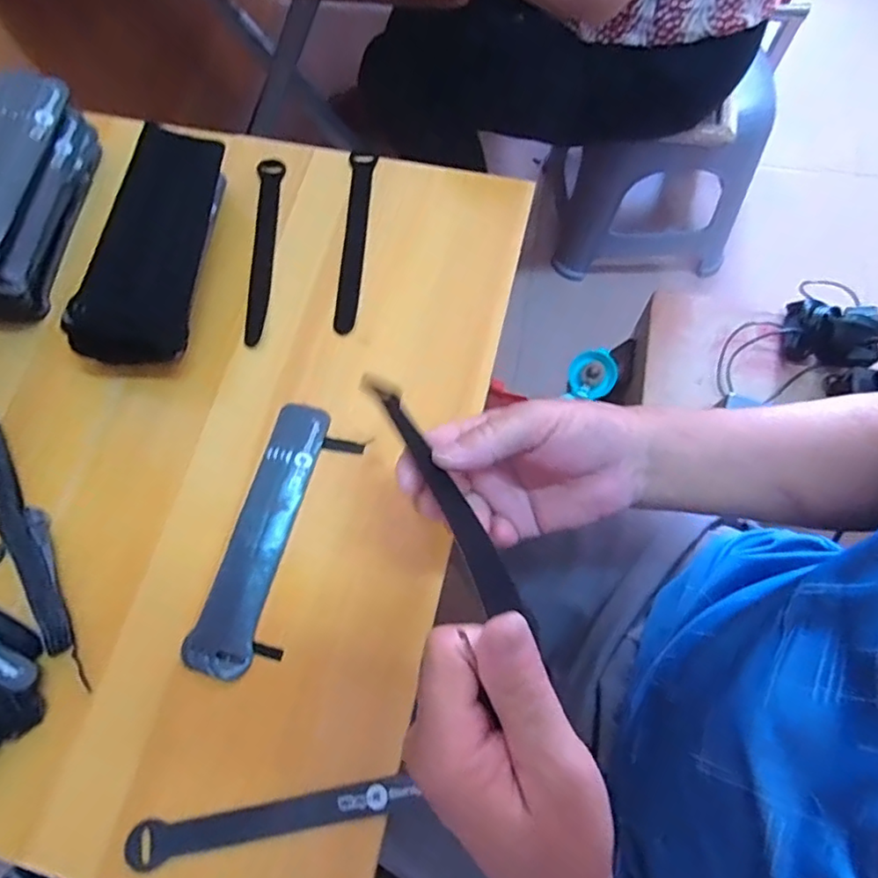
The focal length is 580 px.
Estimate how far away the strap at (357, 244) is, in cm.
52.3
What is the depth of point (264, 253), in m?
0.516
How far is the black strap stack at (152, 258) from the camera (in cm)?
48.3
